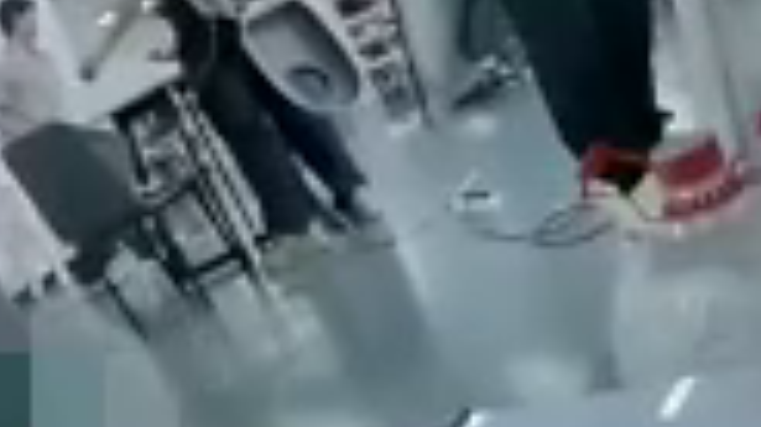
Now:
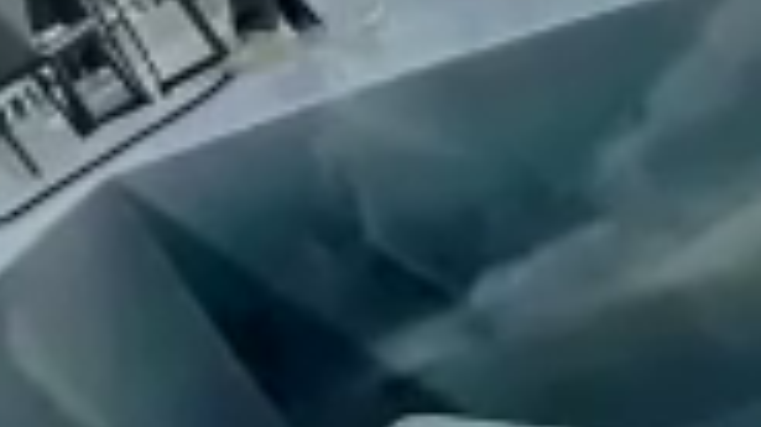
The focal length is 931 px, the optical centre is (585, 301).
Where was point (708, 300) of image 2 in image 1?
out of view
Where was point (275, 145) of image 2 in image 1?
out of view
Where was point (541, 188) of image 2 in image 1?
out of view
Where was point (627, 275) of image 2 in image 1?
out of view
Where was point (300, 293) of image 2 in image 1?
out of view
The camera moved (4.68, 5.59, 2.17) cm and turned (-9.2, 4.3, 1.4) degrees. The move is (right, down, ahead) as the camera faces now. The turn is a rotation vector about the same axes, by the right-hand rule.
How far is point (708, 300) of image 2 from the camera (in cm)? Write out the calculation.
Match in image 1: out of view, so can't triangulate
Estimated depth ≈ 20.0 cm
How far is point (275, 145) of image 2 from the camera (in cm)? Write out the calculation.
Match in image 1: out of view, so can't triangulate
Estimated depth ≈ 20.8 cm
